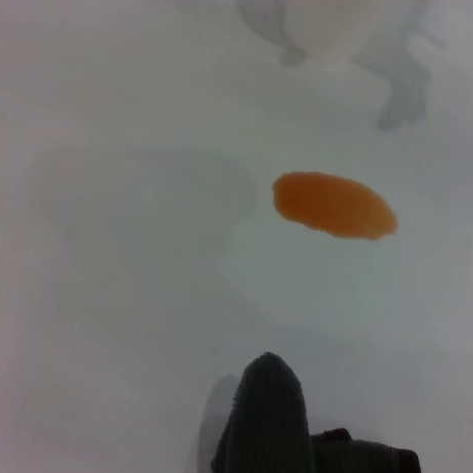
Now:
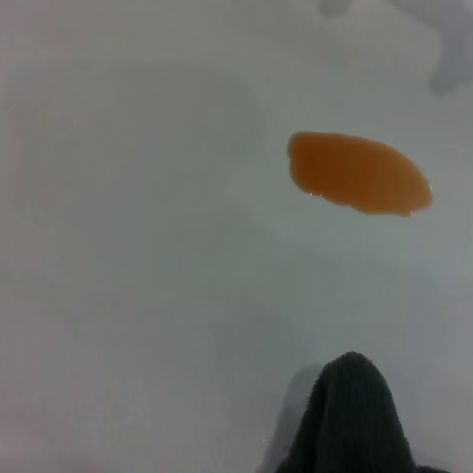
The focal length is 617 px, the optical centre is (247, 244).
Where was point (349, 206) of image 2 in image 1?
[326, 232]
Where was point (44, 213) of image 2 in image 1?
[68, 238]
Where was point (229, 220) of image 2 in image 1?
[223, 243]
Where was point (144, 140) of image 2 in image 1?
[151, 180]
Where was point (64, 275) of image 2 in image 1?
[85, 287]
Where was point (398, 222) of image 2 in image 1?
[369, 245]
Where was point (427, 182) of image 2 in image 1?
[394, 212]
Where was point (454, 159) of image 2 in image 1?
[417, 193]
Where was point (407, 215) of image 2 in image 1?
[377, 239]
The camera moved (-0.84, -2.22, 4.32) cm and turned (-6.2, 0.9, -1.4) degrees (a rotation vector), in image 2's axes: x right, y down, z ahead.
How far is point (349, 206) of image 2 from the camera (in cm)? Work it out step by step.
Same point in image 1: (326, 232)
Lens distortion: small
Without the rotation = (326, 232) rotated by (6.2, -0.9, 1.4) degrees = (318, 167)
Disparity in y = 167 - 206 = -39 px
Pixels from centre = 167 - 244 = -77 px
Depth = (focal length × move down - pixels from centre × move ahead) / disparity = (617 × (-2.22) - (-77) × 4.32) / (-39) = (-1369.74 - (-332.64)) / (-39) = -1037.1 / (-39) = 26.6 cm
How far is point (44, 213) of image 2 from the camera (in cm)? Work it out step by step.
Same point in image 1: (68, 238)
Lens distortion: small
Without the rotation = (68, 238) rotated by (6.2, -0.9, 1.4) degrees = (57, 166)
Disparity in y = 166 - 213 = -47 px
Pixels from centre = 166 - 244 = -78 px
Depth = (focal length × move down - pixels from centre × move ahead) / disparity = (617 × (-2.22) - (-78) × 4.32) / (-47) = (-1369.74 - (-336.96)) / (-47) = -1032.78 / (-47) = 22.0 cm
